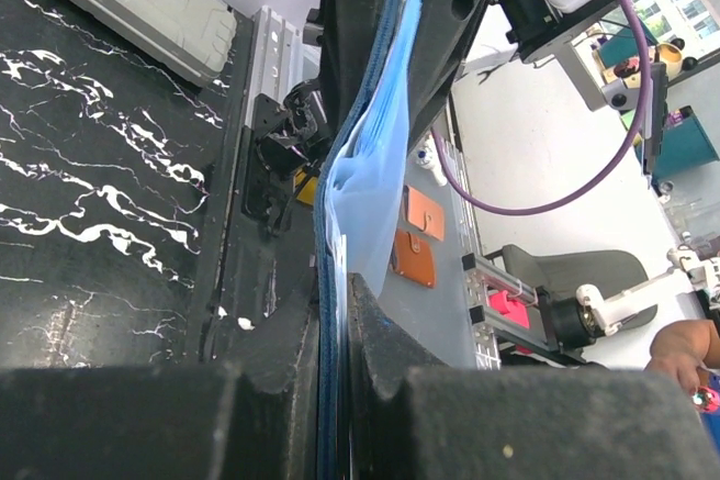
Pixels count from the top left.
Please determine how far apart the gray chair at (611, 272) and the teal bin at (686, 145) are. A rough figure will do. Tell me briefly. Just about 818 mm.
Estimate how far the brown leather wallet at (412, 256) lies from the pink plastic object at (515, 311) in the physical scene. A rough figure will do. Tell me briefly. Straight line: 350 mm.
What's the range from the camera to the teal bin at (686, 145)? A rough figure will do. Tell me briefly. Roughly 2284 mm from the viewpoint.
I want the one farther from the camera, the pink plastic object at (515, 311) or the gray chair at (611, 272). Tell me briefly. The gray chair, I'd say.
